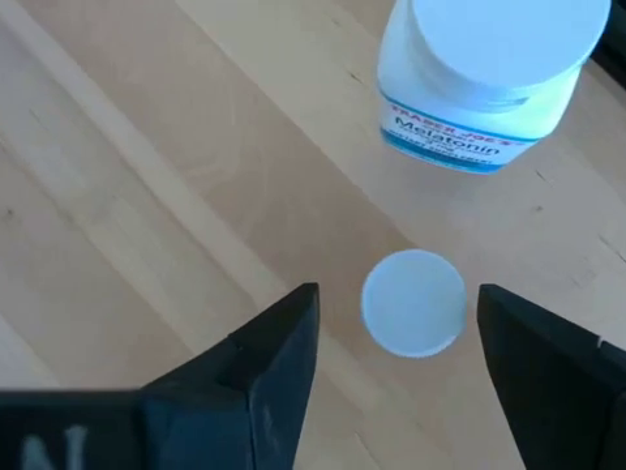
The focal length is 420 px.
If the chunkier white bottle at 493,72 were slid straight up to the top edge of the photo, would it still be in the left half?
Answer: no
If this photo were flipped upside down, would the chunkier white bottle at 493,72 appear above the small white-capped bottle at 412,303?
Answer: no
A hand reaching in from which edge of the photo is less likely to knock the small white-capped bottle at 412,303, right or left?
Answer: left
